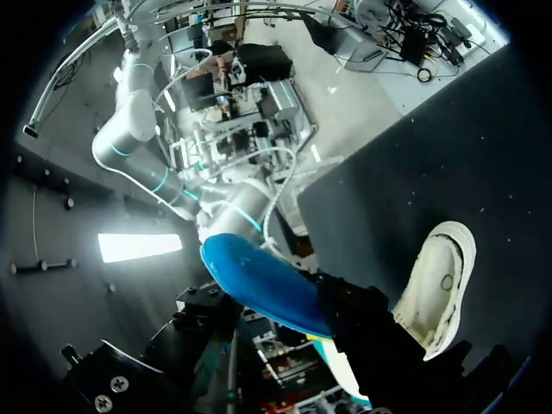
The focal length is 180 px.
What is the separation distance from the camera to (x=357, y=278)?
448mm

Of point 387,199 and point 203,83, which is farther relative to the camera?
point 203,83

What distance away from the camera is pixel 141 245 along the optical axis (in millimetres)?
2177

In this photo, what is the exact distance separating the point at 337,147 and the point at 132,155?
1507 millimetres

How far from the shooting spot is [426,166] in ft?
0.566

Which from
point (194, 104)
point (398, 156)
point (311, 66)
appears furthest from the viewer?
point (194, 104)

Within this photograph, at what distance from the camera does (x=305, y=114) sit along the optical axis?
5.487 feet

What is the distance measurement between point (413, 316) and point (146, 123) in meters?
0.652

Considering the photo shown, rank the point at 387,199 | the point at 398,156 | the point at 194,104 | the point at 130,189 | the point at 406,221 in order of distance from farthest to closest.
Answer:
1. the point at 130,189
2. the point at 194,104
3. the point at 387,199
4. the point at 406,221
5. the point at 398,156

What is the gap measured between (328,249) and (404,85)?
2.868 ft

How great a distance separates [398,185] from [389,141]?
6.6 cm

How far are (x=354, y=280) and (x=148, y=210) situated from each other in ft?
14.068

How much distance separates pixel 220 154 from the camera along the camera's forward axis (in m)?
3.631

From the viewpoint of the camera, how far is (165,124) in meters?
4.176

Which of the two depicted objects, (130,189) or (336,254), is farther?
(130,189)

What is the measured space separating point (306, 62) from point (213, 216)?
177.0cm

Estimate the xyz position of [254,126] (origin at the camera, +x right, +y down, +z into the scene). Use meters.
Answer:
(-0.361, -1.144, 2.235)

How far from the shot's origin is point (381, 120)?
2.962 ft

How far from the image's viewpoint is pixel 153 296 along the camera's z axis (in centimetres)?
259.3

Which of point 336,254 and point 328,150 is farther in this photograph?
point 328,150

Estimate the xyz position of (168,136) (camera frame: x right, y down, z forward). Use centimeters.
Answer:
(-333.6, -223.3, 433.2)

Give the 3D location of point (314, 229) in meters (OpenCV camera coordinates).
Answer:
(0.122, 0.066, 0.660)

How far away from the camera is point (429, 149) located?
15.8 centimetres
